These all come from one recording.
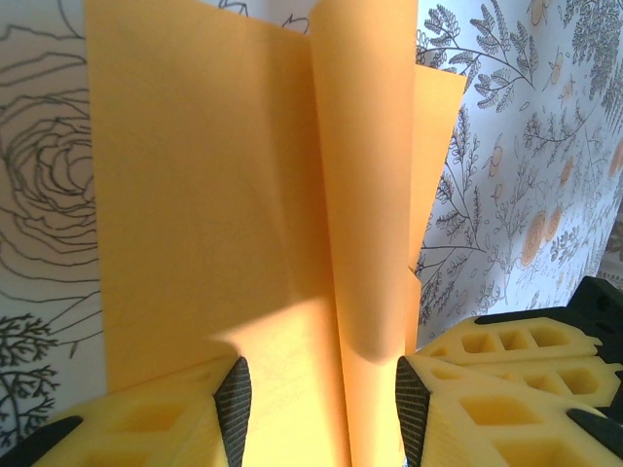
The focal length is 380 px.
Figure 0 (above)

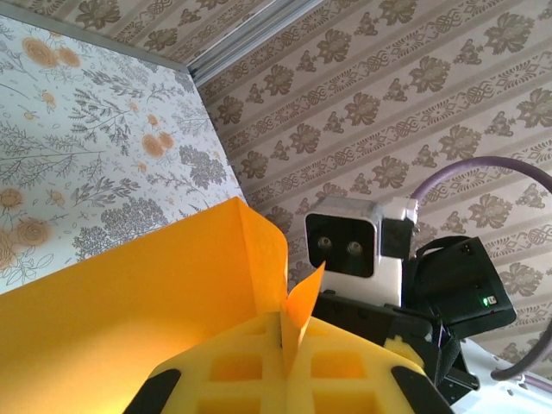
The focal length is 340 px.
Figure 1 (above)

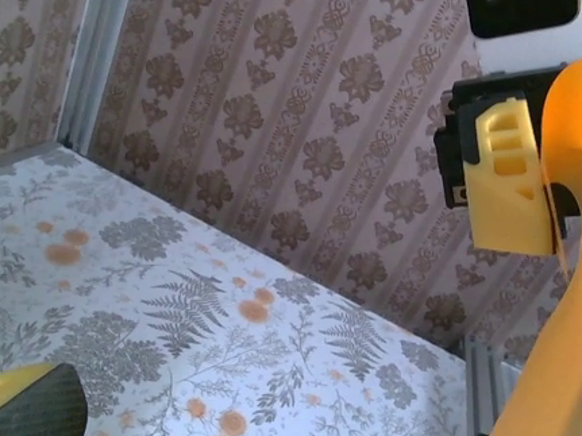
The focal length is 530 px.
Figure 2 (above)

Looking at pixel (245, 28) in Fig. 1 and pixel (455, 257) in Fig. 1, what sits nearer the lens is pixel (455, 257) in Fig. 1.
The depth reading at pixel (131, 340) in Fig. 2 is 57.1 centimeters.
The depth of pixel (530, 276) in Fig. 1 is 61.6 centimeters.
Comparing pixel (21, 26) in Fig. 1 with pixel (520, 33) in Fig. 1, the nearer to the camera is pixel (21, 26) in Fig. 1.
